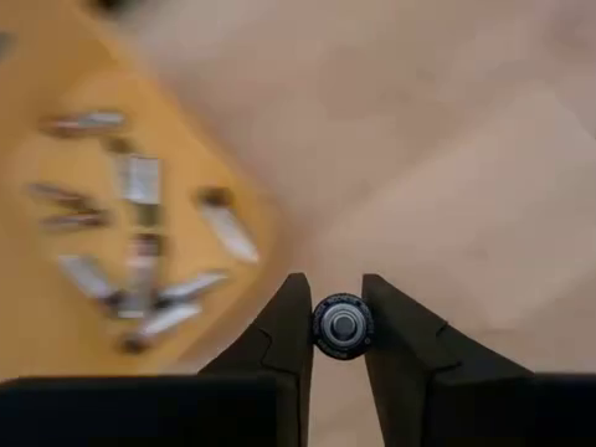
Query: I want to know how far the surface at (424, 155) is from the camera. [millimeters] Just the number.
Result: 218
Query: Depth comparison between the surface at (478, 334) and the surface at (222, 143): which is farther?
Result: surface at (222, 143)
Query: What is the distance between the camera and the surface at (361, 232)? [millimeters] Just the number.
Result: 219
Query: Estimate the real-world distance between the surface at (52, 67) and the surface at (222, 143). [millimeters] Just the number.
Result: 112
